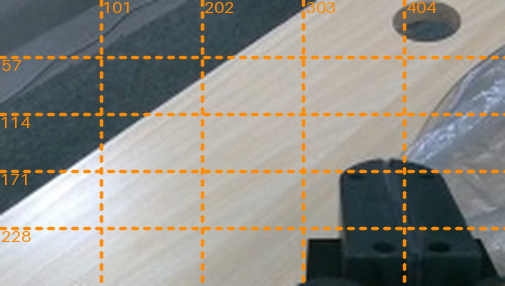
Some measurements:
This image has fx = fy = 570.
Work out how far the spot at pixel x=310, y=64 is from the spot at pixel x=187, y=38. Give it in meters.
about 1.21 m
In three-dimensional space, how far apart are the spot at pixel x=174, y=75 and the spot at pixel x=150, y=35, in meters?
about 0.20 m
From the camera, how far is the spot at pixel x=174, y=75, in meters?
about 1.48 m
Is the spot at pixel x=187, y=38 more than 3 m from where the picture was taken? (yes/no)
no
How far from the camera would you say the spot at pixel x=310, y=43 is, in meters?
about 0.42 m
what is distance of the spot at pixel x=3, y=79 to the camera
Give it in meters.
about 1.60 m
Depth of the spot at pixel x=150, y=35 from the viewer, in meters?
about 1.62 m
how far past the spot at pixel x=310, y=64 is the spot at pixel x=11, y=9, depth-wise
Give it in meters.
about 1.44 m
